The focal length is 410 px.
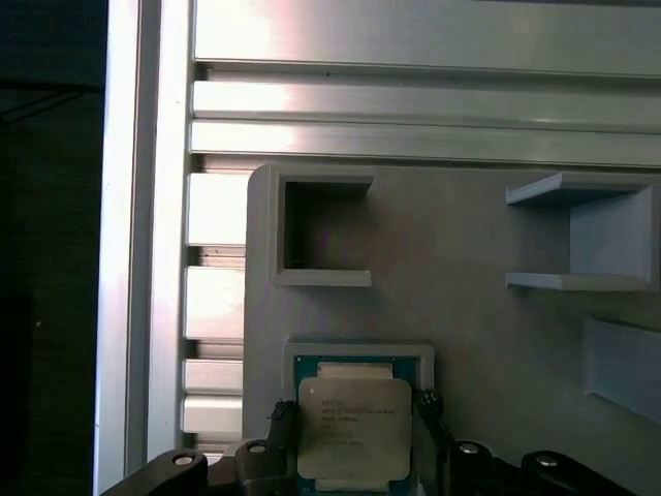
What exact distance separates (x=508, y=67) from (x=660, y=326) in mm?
127

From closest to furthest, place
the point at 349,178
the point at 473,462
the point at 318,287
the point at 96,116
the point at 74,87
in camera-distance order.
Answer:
1. the point at 473,462
2. the point at 349,178
3. the point at 318,287
4. the point at 74,87
5. the point at 96,116

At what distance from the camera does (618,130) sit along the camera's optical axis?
0.18 m

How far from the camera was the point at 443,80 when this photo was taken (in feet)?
0.58

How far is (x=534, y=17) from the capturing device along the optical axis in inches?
6.95

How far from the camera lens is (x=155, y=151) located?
176 mm

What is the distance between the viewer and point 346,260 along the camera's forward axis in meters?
0.17

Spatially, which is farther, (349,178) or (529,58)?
(529,58)

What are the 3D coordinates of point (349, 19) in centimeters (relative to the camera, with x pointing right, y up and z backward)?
(0.9, 10.2, -17.6)

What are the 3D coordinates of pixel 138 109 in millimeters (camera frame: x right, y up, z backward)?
(-82, 62, -174)

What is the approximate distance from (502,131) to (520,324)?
83 mm

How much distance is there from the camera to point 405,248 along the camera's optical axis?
16.9cm

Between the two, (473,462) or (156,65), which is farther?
(156,65)

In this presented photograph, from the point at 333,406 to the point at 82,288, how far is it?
3.417 ft

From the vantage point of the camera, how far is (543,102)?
0.18m

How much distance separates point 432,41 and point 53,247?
109.9 cm

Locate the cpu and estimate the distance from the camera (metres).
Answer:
(354, 430), 0.148 metres

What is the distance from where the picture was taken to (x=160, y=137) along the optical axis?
0.574 feet
